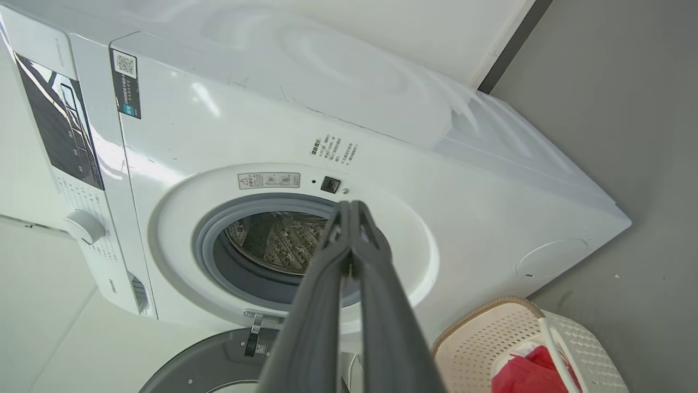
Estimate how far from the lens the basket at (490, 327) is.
511 mm
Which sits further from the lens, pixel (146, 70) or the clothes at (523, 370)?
The clothes at (523, 370)
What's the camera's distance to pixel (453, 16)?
731 mm
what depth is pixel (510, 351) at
544 mm
